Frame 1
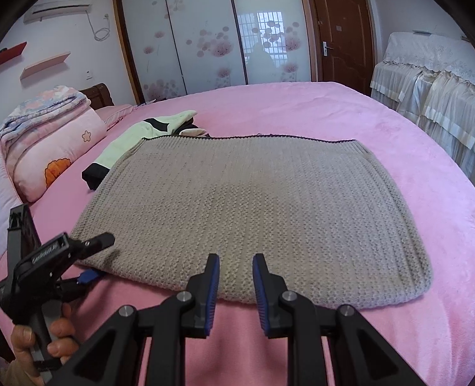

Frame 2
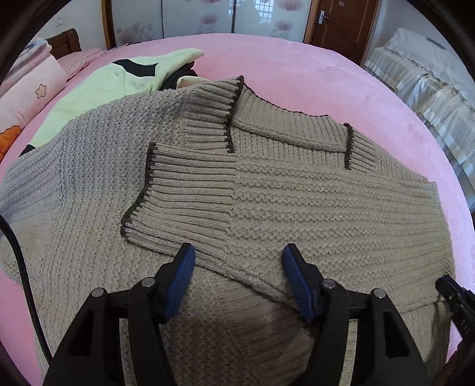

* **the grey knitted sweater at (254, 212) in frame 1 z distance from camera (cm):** 22.6
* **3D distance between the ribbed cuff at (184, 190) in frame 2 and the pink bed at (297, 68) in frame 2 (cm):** 47.4
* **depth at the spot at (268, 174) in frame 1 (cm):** 28.0
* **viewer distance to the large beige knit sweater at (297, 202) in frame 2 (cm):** 13.6
